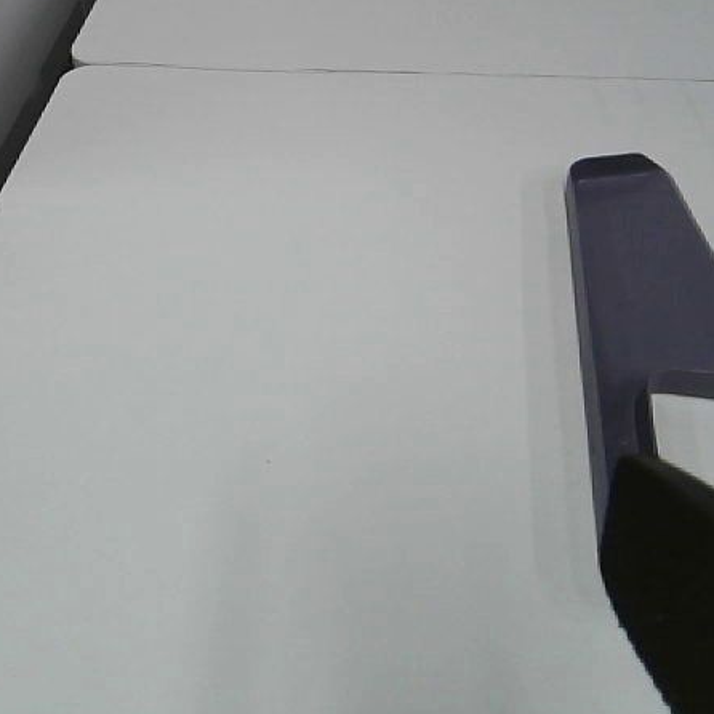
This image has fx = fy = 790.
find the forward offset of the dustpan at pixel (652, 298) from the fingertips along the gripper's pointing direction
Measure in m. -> 0.351 meters
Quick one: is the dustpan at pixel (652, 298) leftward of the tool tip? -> no
